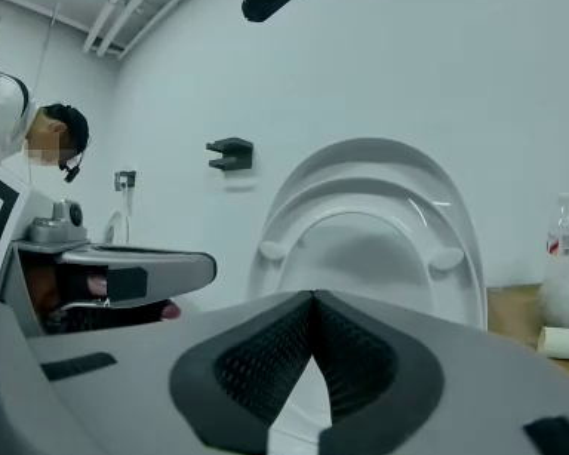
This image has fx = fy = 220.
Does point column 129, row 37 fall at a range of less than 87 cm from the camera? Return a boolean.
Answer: False
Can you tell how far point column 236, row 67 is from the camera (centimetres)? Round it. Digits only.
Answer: 85
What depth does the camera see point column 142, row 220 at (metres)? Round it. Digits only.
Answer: 1.36
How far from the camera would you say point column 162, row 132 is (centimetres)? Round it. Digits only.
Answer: 121
